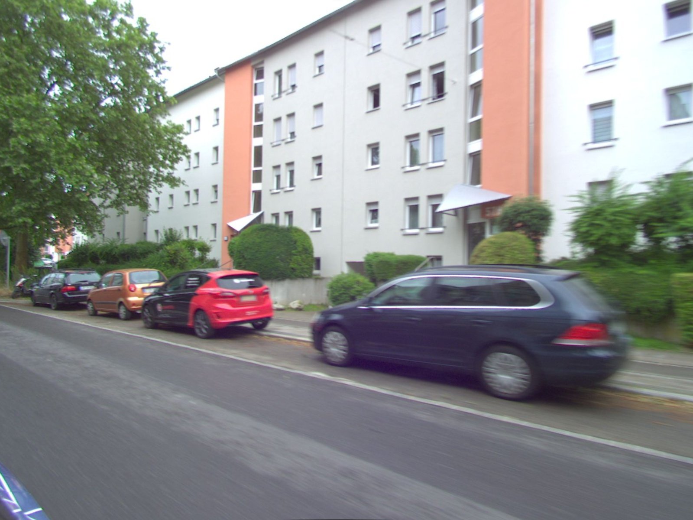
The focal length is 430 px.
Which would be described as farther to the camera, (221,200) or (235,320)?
(221,200)

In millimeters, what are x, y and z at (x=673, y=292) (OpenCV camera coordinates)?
(7020, 677, 9395)

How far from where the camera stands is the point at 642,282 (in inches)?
443

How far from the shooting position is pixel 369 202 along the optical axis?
20036 millimetres

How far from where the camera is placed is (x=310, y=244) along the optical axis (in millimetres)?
20261

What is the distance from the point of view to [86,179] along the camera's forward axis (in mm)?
19793

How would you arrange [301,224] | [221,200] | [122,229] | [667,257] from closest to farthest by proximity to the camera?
[667,257], [301,224], [221,200], [122,229]

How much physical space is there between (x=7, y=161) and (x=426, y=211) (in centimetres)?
1766

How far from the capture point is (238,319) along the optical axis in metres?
9.09

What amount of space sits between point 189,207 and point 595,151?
27.0 m

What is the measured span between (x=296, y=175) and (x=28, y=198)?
41.8ft

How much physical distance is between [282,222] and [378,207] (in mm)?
6667

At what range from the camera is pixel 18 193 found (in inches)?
782

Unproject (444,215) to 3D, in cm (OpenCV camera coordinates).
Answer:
(395, -173, 1746)

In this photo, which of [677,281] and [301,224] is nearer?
[677,281]

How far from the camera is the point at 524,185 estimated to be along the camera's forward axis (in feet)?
48.2

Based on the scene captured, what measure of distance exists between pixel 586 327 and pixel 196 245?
24.6m

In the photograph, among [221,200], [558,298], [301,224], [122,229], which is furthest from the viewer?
[122,229]

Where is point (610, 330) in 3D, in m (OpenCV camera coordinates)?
(2.71, 0.70, 4.48)

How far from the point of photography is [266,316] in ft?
31.7

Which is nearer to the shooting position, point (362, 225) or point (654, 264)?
point (654, 264)

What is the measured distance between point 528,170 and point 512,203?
10.2 ft

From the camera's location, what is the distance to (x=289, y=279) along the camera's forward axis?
1943 centimetres
